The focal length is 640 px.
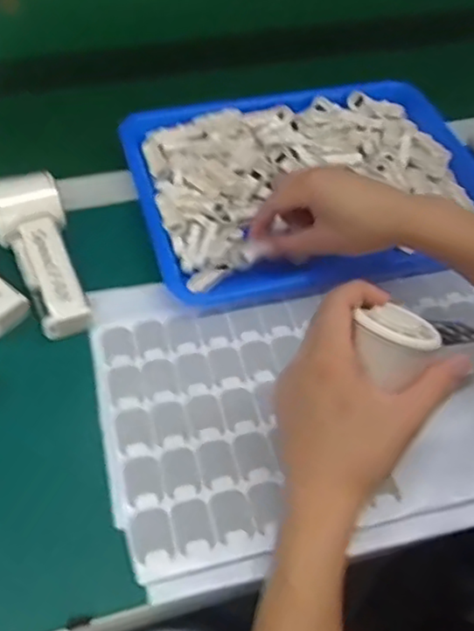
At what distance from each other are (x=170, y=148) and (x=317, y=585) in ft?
1.36

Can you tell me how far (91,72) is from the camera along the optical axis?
2.397 ft

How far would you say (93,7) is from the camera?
0.86 m

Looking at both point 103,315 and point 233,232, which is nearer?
point 103,315

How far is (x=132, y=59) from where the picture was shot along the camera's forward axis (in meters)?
0.76

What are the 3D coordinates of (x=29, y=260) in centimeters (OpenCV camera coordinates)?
(-16.8, -4.4, 50.3)

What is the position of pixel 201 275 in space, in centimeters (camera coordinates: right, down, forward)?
(-3.1, -3.5, 54.9)

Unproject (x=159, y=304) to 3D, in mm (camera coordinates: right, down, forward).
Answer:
(-65, -9, 527)

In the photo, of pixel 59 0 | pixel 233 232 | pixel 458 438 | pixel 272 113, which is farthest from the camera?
pixel 59 0

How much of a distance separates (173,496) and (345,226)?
23.1cm

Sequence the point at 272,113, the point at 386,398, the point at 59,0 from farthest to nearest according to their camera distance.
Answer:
the point at 59,0 > the point at 272,113 > the point at 386,398

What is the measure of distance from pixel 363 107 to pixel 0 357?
0.45 m

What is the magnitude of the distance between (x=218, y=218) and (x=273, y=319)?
0.11m

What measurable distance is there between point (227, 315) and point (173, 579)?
0.670 feet

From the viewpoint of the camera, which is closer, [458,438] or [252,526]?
[252,526]

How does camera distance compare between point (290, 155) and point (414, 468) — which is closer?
point (414, 468)

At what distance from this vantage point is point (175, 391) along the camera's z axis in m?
0.48

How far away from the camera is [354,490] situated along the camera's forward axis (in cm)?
37.0

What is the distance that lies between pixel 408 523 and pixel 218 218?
11.35 inches

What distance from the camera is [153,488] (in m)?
0.44

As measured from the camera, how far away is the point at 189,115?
660mm

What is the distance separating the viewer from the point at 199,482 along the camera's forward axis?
17.60 inches

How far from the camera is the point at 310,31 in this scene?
32.62 inches
